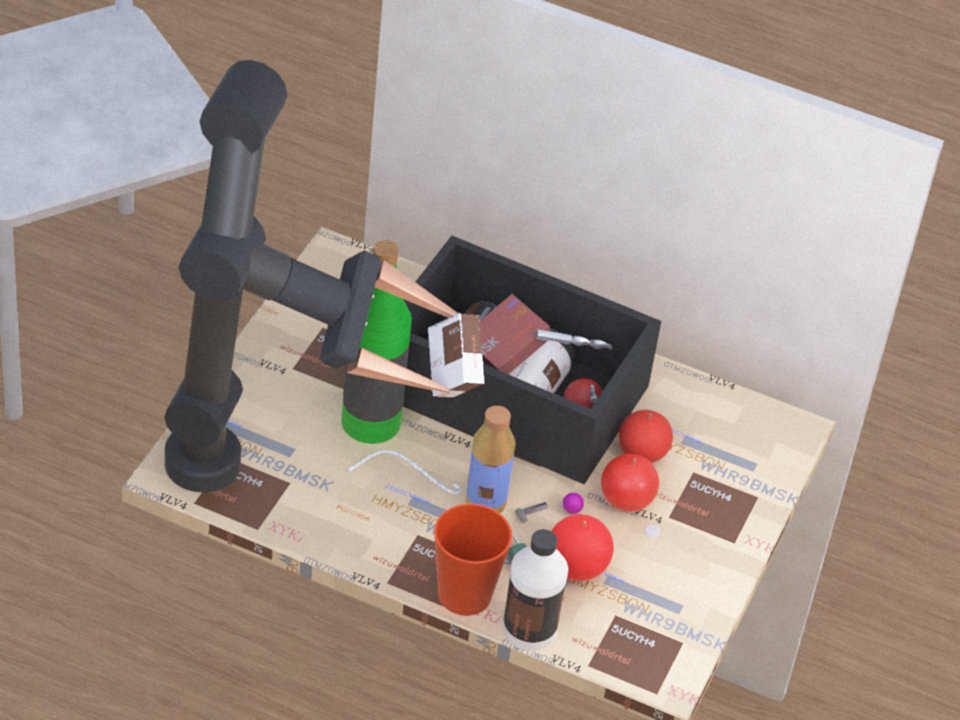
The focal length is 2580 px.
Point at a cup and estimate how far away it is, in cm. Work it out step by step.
Location: (470, 556)
Endpoints: (473, 504), (473, 614)
Apparent span = 614 - 504 = 110 px
Real span: about 13.1 cm
Depth = focal length * real span / apparent span = 2580 * 13.1 / 110 = 307.3 cm
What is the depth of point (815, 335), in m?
3.502
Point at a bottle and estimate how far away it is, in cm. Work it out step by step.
Location: (535, 593)
Endpoints: (509, 585), (563, 594)
Apparent span = sqrt((563 - 509)^2 + (594 - 585)^2) = 55 px
Real span: about 6.3 cm
Depth = focal length * real span / apparent span = 2580 * 6.3 / 55 = 295.5 cm
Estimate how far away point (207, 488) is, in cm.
315.0
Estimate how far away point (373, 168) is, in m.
3.652
